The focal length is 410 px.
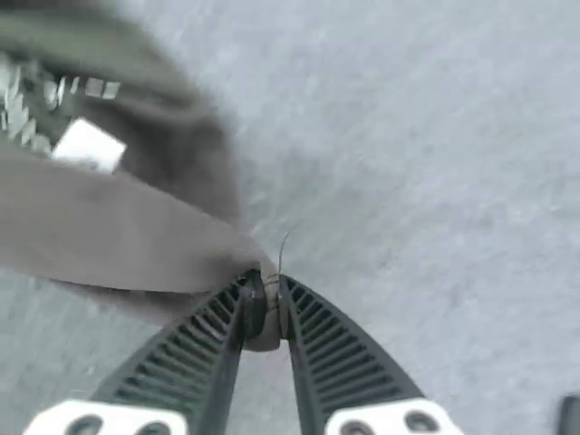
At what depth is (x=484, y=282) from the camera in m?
0.33

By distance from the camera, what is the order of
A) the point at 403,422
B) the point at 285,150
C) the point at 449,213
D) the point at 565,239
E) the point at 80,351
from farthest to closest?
the point at 565,239, the point at 449,213, the point at 285,150, the point at 80,351, the point at 403,422

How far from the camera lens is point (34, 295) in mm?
220

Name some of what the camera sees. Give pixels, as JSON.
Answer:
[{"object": "tag", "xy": [87, 146]}, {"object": "shirt", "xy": [110, 236]}]

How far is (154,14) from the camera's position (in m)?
0.24

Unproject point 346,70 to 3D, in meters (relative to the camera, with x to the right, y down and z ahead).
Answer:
(0.033, -0.102, 0.282)

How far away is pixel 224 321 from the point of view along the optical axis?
11.1cm

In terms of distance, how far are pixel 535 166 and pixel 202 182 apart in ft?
0.91

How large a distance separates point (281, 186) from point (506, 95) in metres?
0.21

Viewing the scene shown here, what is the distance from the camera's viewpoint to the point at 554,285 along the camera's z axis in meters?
0.35

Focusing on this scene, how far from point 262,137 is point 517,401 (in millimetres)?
297

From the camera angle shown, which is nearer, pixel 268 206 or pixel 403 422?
pixel 403 422

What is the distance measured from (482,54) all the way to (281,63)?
6.62 inches

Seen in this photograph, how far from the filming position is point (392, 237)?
0.976 ft

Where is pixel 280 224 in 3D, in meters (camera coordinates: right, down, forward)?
(-0.012, 0.004, 0.268)

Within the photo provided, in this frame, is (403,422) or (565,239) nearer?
(403,422)

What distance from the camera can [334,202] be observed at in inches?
11.07

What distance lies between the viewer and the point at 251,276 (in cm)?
13.6
